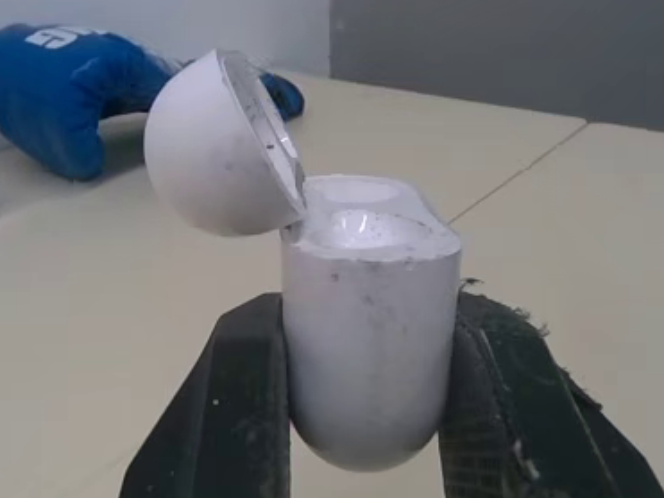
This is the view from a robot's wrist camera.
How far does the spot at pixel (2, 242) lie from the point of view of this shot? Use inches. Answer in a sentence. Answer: That's 17.9 in.
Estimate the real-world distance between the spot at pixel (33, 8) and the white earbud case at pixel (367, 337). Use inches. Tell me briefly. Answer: roughly 24.2 in
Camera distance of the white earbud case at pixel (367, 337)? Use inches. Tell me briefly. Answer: Looks like 2.9 in.
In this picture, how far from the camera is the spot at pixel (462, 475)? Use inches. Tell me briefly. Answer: 3.0 in or so.
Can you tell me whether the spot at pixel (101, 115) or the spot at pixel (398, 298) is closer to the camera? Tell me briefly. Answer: Closer: the spot at pixel (398, 298)
